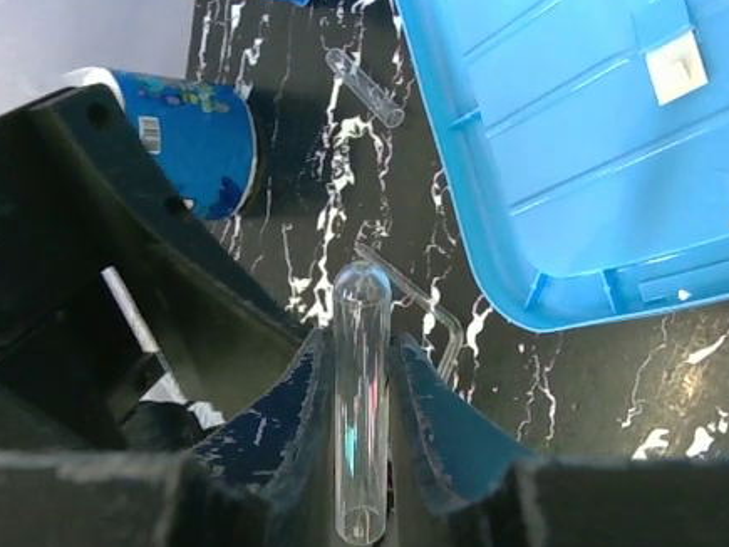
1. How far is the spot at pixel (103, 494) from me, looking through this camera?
3 centimeters.
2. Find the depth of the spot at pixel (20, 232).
Roughly 17 centimeters.
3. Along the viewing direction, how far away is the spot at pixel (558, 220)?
30 centimeters, roughly.
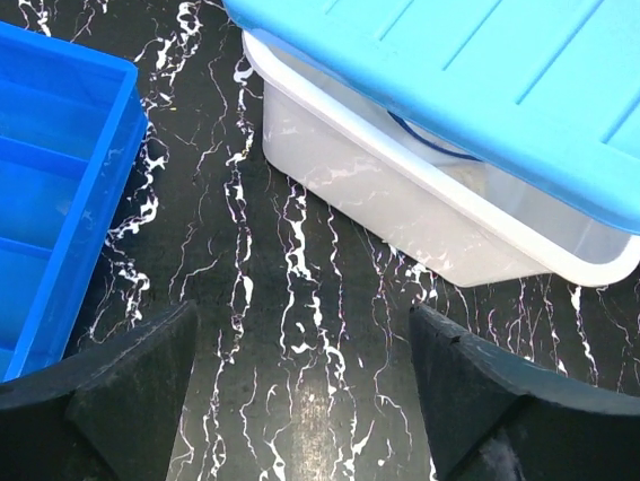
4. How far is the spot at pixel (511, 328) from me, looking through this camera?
48 centimeters.
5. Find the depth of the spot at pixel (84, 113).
Roughly 44 centimeters.
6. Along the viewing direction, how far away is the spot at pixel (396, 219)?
40 centimeters, roughly.
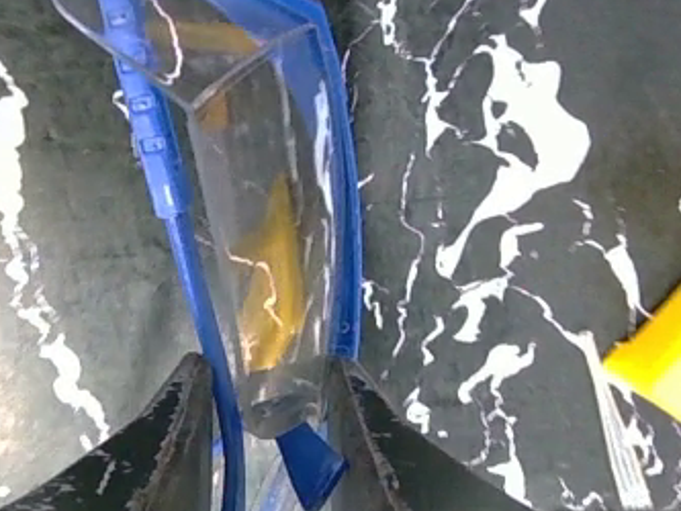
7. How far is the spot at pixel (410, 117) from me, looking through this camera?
19 centimeters.
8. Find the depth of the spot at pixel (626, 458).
Roughly 23 centimeters.
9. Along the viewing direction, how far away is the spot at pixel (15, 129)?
18 centimeters, roughly.
